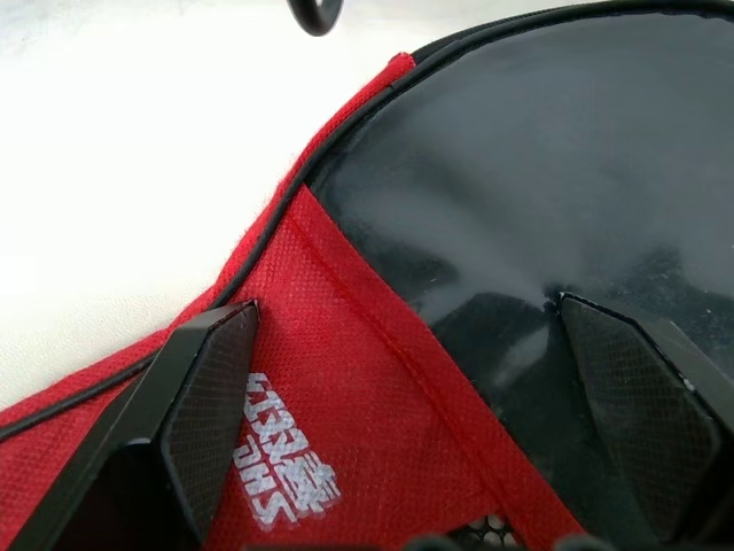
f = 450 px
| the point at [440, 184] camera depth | 0.109 m |
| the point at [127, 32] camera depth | 0.159 m |
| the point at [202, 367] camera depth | 0.070 m |
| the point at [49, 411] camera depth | 0.094 m |
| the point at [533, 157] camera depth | 0.111 m |
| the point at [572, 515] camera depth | 0.083 m |
